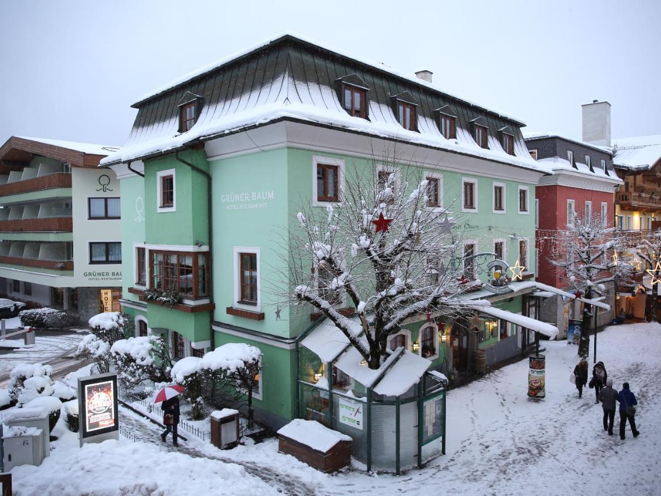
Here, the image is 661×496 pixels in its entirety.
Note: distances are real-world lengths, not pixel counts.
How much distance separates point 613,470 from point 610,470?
94 millimetres

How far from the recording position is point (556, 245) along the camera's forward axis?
92.0ft

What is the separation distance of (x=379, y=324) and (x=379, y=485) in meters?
3.78

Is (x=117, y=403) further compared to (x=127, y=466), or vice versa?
(x=117, y=403)

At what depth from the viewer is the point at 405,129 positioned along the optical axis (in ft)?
55.9

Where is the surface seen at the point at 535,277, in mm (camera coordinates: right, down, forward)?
(12482, 1764, 28367)

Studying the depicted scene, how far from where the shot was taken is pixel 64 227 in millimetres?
31655

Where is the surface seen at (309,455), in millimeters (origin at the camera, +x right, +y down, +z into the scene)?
(-516, 5166, 11705)

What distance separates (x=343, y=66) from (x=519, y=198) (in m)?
13.3

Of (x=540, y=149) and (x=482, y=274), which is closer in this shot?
(x=482, y=274)

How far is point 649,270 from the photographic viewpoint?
2876 centimetres

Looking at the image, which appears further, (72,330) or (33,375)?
(72,330)

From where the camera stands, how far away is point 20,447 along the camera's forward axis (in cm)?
1057

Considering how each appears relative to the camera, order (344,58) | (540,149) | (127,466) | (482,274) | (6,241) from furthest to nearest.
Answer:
1. (6,241)
2. (540,149)
3. (482,274)
4. (344,58)
5. (127,466)

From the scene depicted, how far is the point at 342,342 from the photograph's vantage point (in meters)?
13.5

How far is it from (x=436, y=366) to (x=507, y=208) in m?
9.22

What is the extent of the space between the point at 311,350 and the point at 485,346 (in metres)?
11.4

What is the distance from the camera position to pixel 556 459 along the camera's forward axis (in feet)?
39.4

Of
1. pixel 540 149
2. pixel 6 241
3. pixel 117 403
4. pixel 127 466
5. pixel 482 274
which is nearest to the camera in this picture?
pixel 127 466

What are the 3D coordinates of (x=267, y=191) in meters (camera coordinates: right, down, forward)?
(-1.93, -1.74, 14.37)

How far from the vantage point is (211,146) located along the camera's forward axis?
15959 millimetres

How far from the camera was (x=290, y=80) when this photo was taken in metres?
13.9

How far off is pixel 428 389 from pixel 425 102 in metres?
11.6
